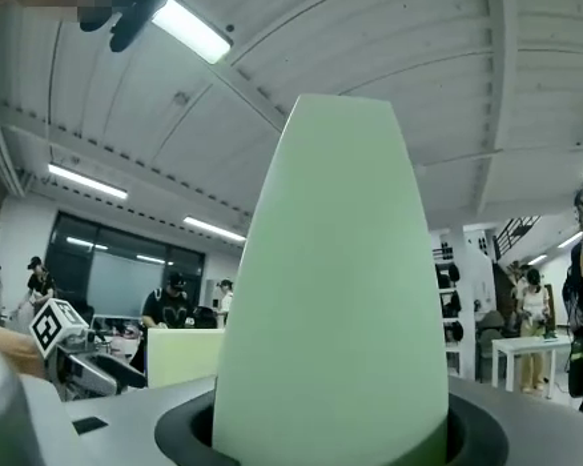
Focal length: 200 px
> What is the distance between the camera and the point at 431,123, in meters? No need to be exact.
Roughly 1.61 m
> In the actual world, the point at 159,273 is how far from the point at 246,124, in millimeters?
Roughly 4013 mm
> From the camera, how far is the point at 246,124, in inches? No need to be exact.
Roughly 79 in
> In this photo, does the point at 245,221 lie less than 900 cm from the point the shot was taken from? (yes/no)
Yes
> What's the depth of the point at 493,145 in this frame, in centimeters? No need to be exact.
Roughly 139 cm
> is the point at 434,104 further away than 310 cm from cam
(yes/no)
No
